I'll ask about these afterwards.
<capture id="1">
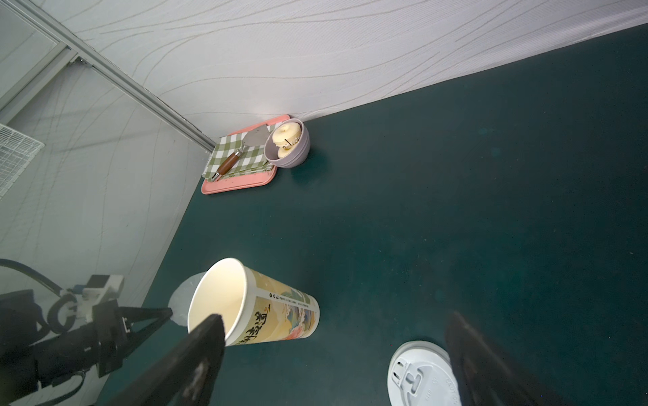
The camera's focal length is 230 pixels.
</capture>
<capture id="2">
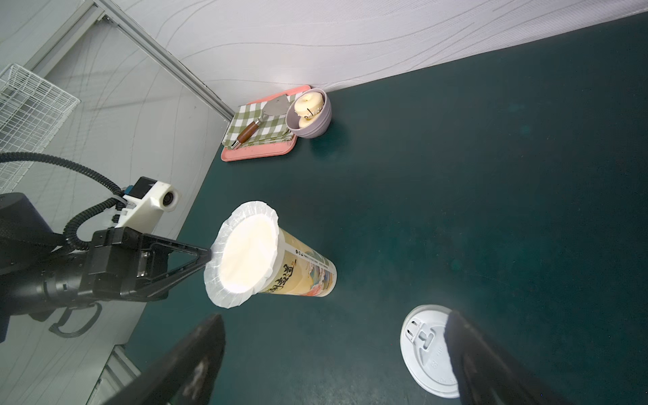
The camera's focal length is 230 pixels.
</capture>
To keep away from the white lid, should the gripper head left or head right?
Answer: Right.
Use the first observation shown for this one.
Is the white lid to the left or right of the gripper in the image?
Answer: Right.
